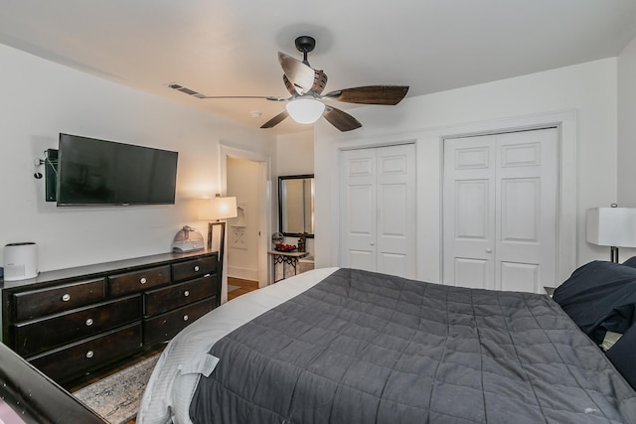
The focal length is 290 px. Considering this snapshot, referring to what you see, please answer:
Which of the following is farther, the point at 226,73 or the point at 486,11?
the point at 226,73

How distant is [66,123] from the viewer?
2498 millimetres

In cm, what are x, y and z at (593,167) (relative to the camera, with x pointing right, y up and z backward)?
(233, 38, -248)

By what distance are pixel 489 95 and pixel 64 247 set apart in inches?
161

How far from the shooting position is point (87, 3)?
1.70 metres

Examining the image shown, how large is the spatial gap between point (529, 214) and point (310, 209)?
9.07 ft

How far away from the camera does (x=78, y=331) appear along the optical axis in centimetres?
218

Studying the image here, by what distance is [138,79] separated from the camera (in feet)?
8.94

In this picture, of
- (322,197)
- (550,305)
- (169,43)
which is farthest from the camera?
(322,197)

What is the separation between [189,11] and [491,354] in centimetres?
241

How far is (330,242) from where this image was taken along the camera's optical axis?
3734mm

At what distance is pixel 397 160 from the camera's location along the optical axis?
342cm

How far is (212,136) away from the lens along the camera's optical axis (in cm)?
379

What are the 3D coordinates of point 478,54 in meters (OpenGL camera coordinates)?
(1.26, 1.24, -2.31)

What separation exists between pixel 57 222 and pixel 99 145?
73 centimetres

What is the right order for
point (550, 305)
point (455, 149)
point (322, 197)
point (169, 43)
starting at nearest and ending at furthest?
point (550, 305) < point (169, 43) < point (455, 149) < point (322, 197)

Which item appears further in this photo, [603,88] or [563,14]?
[603,88]

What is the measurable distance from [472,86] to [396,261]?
2003 mm

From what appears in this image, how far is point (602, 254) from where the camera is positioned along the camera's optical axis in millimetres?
2455

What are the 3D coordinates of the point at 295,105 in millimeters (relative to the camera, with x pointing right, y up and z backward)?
(-152, 721, -1994)

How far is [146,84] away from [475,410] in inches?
135

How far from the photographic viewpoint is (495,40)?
2111mm

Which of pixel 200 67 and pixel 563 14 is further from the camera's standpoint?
pixel 200 67
